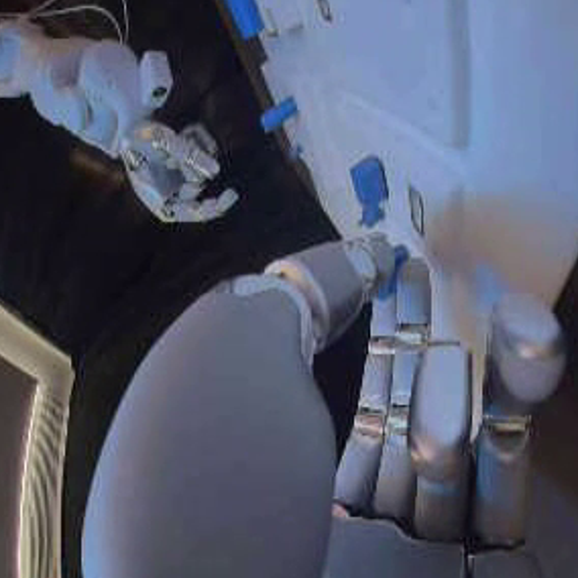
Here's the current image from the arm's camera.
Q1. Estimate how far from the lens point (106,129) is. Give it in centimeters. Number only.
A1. 29.6

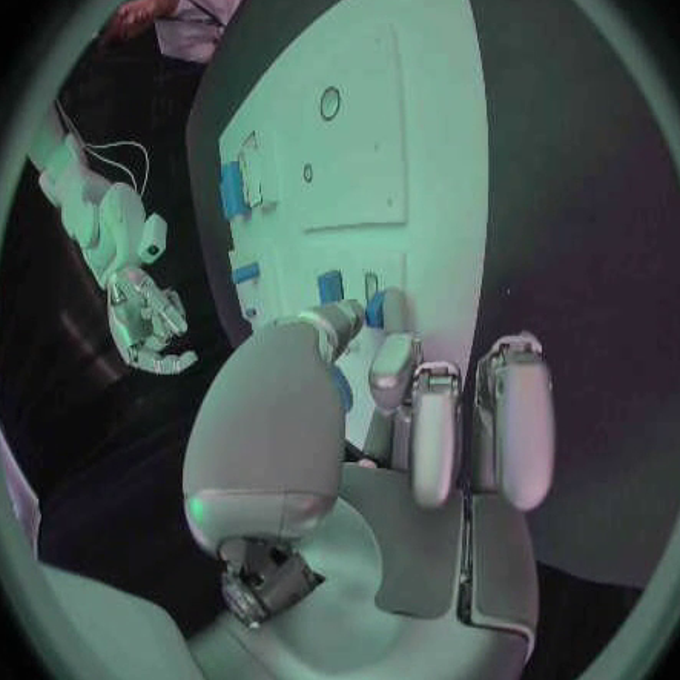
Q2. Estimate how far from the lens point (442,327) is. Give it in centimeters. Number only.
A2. 12.9

